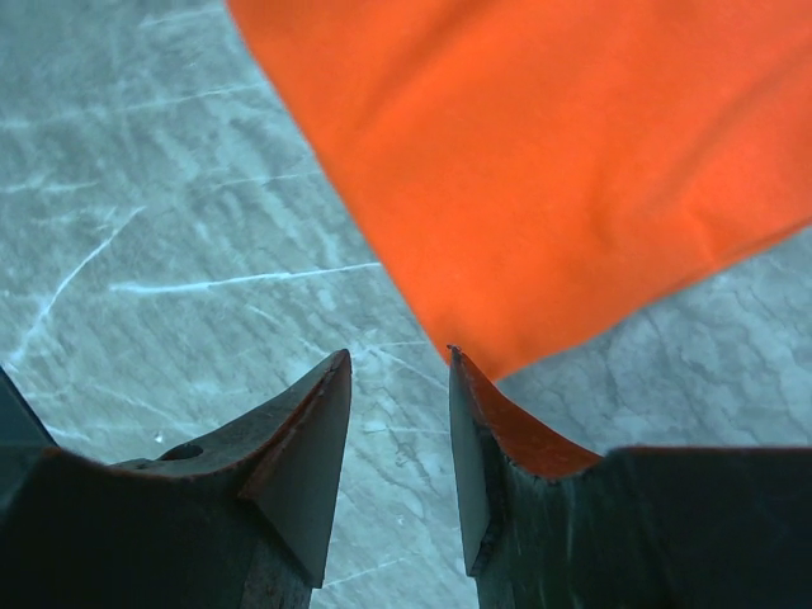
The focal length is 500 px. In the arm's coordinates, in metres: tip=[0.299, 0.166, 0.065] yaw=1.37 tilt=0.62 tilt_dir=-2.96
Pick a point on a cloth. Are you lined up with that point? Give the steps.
Cloth: pixel (548, 164)
Where the gripper would land if lowered straight down: (429, 322)
Error right in the picture ≈ 0.038 m
Error up in the picture ≈ 0.057 m
Picture right, in the arm's axes = (cos(yaw), sin(yaw)) = (cos(1.37), sin(1.37)) = (0.199, 0.980)
Picture up, in the arm's axes = (-sin(yaw), cos(yaw)) = (-0.980, 0.199)
Move = error right × picture right + error up × picture up = 0.038 × (0.199, 0.980) + 0.057 × (-0.980, 0.199) = (-0.048, 0.049) m
New position = tip + move = (0.299, 0.166) + (-0.048, 0.049) = (0.251, 0.215) m
Length of the move = √((-0.048)² + 0.049²) = 0.069 m
Lined up (within 0.02 m)? 0.069 ≥ 0.02, so no
